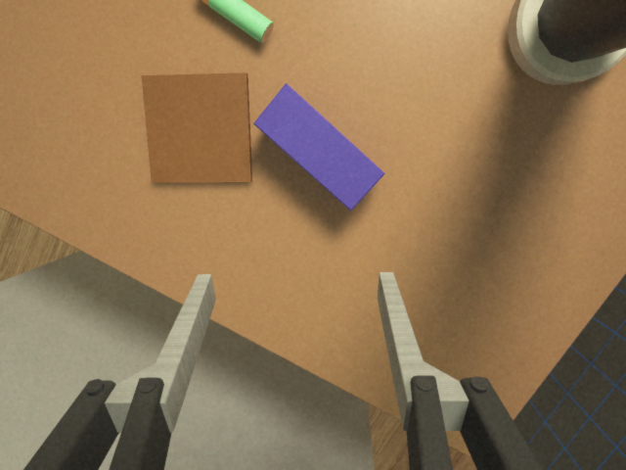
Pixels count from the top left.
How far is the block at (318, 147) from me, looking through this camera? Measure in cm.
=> 31.0 centimeters
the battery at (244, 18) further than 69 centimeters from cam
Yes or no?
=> no
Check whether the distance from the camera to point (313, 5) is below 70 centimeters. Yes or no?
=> yes
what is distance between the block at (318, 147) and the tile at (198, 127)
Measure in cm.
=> 11.4 centimeters
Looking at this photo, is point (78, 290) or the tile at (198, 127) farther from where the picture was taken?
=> point (78, 290)
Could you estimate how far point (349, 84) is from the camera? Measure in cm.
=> 34.1 centimeters
